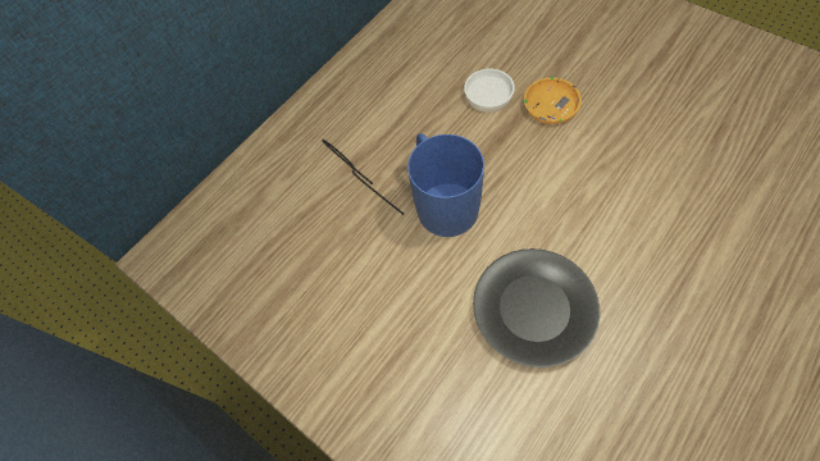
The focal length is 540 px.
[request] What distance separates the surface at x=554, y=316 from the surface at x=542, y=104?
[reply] 36.2 centimetres.
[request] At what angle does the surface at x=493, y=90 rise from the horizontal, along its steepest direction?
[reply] 0 deg.
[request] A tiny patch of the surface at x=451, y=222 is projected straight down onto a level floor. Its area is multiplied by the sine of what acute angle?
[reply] 2 deg.
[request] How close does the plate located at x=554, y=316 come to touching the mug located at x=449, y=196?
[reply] 6.4 centimetres.
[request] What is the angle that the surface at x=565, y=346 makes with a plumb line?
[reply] 73 deg.
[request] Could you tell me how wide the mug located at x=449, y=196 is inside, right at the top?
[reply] 9.7 centimetres.
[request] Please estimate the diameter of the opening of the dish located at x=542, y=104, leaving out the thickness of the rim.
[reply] 8.3 centimetres.
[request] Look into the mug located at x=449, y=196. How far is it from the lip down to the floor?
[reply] 11.7 centimetres.
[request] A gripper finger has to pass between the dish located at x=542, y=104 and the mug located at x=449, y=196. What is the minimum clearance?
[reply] 16.3 centimetres.
